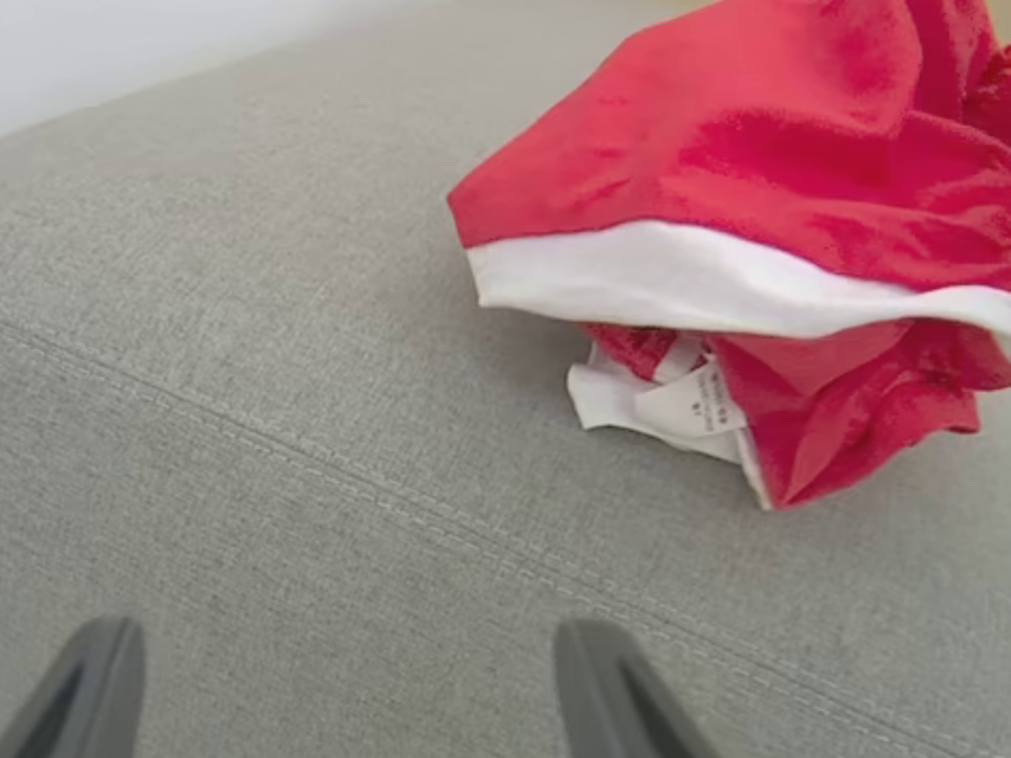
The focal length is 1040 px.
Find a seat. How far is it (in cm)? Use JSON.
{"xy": [286, 471], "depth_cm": 32.5}
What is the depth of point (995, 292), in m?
0.269
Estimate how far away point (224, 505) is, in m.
0.329
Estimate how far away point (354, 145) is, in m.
0.453
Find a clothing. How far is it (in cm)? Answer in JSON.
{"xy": [773, 169], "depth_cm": 28.9}
